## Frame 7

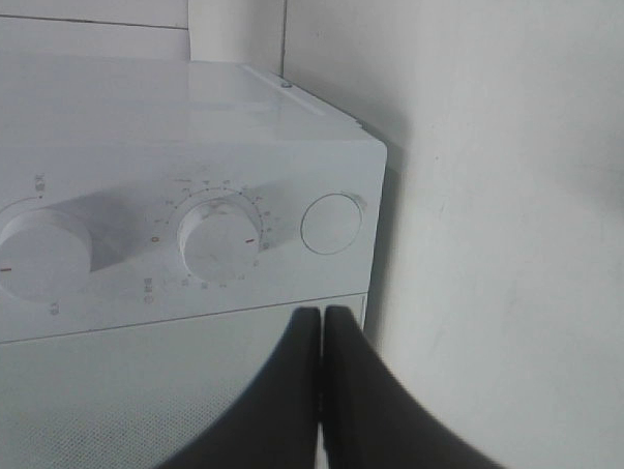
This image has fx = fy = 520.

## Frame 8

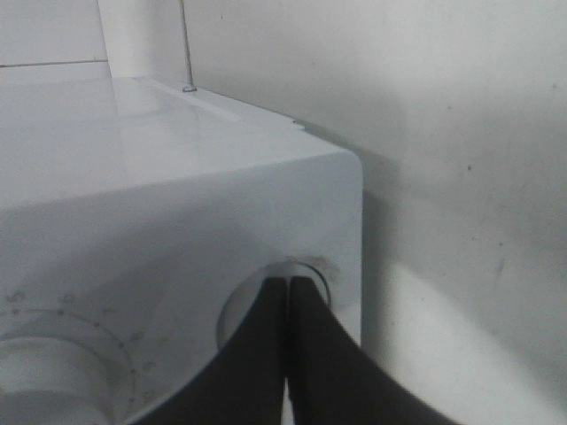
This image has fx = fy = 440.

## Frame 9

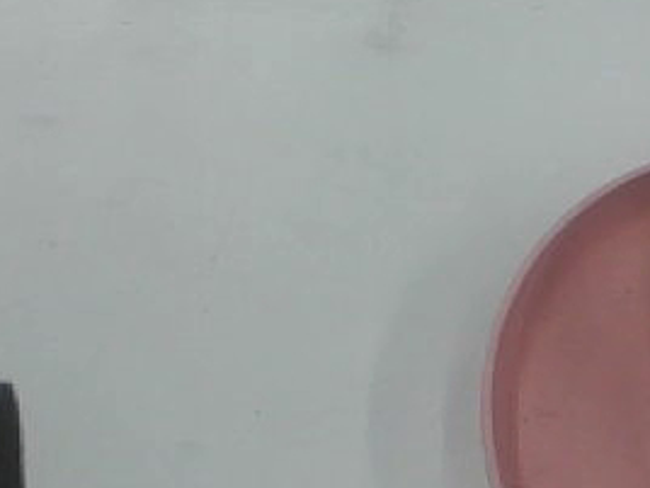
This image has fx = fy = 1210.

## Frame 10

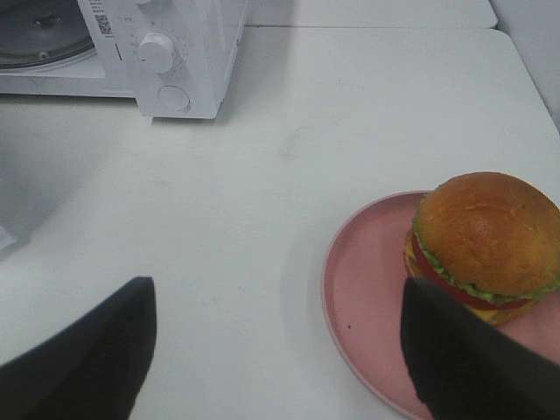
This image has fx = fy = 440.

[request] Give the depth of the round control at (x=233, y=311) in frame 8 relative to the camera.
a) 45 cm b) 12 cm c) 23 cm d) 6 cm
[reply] b)
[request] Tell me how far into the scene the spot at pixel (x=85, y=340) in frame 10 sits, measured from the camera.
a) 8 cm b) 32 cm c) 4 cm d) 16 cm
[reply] a)
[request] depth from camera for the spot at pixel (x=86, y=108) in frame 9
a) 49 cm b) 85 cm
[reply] a)
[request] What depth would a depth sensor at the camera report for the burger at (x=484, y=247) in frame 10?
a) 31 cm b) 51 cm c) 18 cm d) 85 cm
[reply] a)
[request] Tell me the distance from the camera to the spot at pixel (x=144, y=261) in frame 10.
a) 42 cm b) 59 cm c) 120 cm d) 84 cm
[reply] a)
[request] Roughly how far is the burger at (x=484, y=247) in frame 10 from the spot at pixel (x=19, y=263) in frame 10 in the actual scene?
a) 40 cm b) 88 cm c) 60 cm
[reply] a)
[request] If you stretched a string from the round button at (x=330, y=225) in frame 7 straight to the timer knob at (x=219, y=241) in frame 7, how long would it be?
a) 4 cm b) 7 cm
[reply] b)
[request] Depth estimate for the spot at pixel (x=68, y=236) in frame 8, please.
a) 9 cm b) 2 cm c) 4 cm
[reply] a)
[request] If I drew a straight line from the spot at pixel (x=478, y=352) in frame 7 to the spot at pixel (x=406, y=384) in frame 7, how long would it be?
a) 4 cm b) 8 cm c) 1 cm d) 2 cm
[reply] b)
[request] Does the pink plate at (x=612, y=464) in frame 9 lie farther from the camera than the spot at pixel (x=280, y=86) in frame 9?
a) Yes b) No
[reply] b)
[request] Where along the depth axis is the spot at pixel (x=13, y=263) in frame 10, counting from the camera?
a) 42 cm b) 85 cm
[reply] a)
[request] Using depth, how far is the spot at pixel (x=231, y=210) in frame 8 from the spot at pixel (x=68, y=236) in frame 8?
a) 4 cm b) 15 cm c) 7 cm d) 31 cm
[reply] a)
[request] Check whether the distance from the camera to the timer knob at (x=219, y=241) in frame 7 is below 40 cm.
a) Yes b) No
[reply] a)
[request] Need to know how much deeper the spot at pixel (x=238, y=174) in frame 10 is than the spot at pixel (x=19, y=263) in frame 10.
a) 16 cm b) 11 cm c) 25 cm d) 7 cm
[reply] d)
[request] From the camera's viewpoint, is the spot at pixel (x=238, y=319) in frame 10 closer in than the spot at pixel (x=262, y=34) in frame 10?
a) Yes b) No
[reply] a)
